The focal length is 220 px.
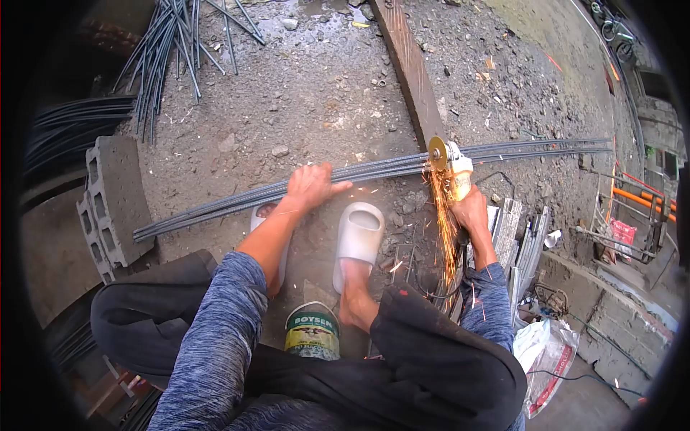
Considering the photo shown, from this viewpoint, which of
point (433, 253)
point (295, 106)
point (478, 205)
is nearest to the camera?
point (478, 205)

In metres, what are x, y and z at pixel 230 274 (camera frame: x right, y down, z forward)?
(-0.168, 0.077, 0.251)

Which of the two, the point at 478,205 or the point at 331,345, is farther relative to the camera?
the point at 331,345

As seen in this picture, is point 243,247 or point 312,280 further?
point 312,280

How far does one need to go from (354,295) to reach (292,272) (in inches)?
8.42

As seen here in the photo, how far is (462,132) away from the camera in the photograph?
61.2 cm

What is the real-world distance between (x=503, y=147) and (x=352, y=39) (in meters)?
0.625

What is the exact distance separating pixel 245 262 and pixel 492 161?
77.8cm

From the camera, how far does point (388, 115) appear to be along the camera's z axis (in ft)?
1.801

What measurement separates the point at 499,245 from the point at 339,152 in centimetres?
60.1

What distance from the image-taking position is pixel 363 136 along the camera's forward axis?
21.84 inches

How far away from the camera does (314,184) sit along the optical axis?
46.7cm

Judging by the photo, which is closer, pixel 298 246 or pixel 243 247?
pixel 243 247

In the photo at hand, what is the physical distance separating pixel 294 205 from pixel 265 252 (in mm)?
130

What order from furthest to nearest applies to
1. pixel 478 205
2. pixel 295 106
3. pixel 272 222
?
1. pixel 295 106
2. pixel 478 205
3. pixel 272 222

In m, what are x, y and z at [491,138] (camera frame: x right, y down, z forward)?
(0.472, -0.275, 0.631)

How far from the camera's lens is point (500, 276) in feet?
1.226

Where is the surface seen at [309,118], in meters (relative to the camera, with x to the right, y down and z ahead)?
(-0.126, -0.260, 0.534)

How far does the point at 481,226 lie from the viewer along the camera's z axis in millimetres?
432

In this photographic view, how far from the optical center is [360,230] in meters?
0.558

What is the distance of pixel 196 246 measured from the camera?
55.4cm

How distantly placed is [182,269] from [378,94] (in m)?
0.612

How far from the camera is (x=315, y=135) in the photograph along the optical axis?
1.784 ft
